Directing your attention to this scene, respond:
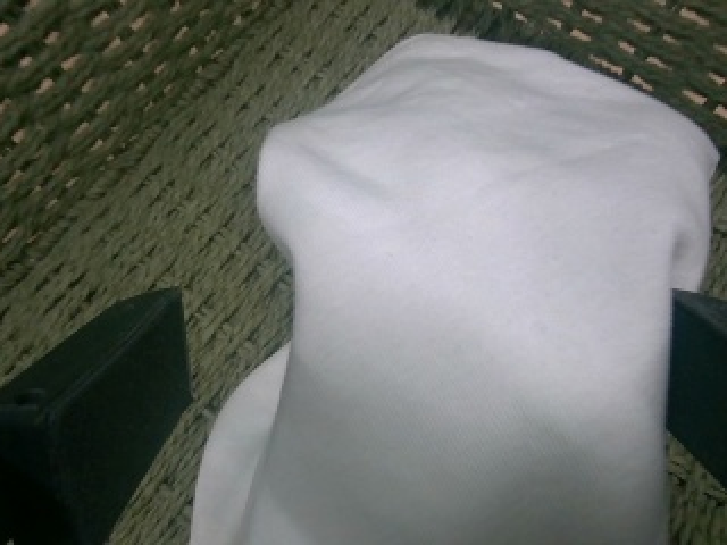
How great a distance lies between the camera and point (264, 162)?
0.11 m

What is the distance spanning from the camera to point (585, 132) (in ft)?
0.32

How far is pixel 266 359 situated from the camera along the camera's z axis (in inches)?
6.33

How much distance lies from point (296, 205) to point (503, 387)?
0.179 ft

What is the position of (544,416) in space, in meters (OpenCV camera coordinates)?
(0.025, 0.020, 0.068)

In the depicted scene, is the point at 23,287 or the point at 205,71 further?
the point at 205,71

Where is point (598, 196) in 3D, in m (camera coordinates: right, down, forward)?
(0.039, -0.013, 0.082)

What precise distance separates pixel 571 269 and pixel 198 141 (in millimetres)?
156

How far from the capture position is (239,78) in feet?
0.64

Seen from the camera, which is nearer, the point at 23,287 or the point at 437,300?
the point at 437,300

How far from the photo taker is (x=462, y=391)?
7.1cm

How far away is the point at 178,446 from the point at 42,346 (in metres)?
0.06

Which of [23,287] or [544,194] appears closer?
[544,194]

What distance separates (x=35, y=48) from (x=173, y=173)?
0.06 m

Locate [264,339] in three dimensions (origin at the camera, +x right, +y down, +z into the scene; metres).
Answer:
(-0.032, 0.022, 0.163)

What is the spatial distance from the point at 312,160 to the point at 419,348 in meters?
0.05

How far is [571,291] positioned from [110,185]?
17.2cm

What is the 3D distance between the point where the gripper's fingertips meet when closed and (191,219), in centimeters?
10.1

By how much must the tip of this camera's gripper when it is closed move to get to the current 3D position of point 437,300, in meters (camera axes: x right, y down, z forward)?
(0.001, -0.002, -0.036)

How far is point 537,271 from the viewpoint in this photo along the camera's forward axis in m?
0.08

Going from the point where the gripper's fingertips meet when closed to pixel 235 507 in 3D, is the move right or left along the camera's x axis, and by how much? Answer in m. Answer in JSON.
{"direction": "left", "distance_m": 0.043}

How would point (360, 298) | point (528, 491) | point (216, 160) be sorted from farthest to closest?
point (216, 160), point (360, 298), point (528, 491)

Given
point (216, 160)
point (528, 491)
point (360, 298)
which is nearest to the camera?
point (528, 491)

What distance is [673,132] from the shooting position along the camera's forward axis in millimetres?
98

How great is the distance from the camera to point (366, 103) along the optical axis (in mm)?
114

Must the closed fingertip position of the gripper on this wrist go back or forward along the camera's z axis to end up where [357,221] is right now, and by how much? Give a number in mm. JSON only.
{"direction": "back", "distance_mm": 18}

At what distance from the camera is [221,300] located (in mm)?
168
